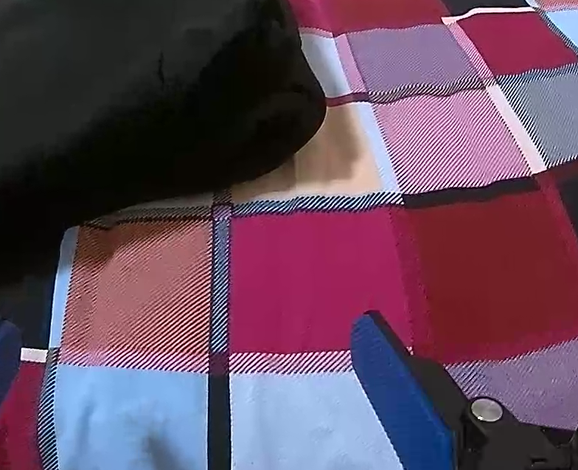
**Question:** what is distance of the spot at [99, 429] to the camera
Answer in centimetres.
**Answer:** 14.3 centimetres

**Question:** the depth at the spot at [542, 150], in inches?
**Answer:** 7.0 inches

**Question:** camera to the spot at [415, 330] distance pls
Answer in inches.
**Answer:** 5.8 inches

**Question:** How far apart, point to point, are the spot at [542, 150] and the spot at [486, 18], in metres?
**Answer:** 0.105 metres

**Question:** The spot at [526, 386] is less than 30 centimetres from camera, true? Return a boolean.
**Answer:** True

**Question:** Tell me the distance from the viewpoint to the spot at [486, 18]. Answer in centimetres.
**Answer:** 23.2 centimetres

